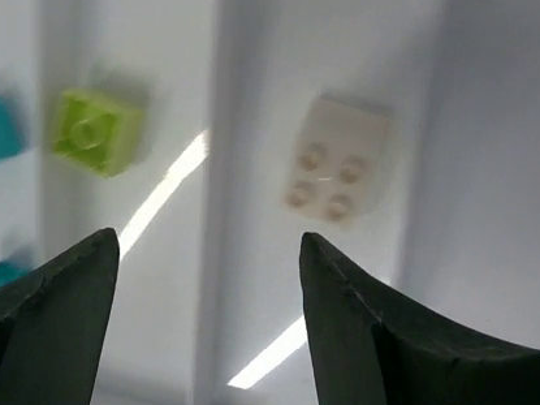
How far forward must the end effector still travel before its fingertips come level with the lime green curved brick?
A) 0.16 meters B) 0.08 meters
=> B
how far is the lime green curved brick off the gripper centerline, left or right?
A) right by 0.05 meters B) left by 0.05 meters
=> B
